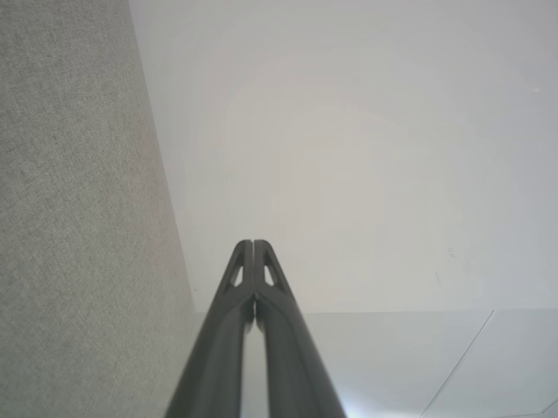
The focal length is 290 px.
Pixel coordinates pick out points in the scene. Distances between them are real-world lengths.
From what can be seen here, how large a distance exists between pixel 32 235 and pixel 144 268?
0.509 feet

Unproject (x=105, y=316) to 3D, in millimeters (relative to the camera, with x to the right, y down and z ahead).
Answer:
(-142, 88, 220)

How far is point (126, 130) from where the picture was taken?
262 mm

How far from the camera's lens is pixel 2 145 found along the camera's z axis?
0.128 m

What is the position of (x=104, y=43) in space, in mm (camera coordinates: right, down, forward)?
(-152, -145, 225)

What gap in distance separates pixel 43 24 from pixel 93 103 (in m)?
0.062

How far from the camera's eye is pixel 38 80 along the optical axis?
0.489 feet

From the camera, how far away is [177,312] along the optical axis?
1.397 ft

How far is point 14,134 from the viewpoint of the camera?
134 mm

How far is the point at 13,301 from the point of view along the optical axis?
137mm

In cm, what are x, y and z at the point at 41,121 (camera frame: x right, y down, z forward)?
(-14.1, -5.2, 15.2)

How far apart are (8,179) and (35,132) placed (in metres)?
0.034

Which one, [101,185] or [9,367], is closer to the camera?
[9,367]

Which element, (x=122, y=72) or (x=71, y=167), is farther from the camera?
(x=122, y=72)

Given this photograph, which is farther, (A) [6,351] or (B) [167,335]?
(B) [167,335]

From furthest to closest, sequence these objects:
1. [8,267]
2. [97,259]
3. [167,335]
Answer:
1. [167,335]
2. [97,259]
3. [8,267]

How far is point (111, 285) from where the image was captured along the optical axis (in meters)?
0.229

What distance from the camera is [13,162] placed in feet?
0.440

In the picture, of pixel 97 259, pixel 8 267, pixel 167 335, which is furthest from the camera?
pixel 167 335

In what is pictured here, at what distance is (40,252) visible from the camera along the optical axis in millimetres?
154

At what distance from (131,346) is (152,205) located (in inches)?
5.93

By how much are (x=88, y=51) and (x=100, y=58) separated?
19 millimetres

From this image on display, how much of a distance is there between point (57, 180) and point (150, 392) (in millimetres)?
276
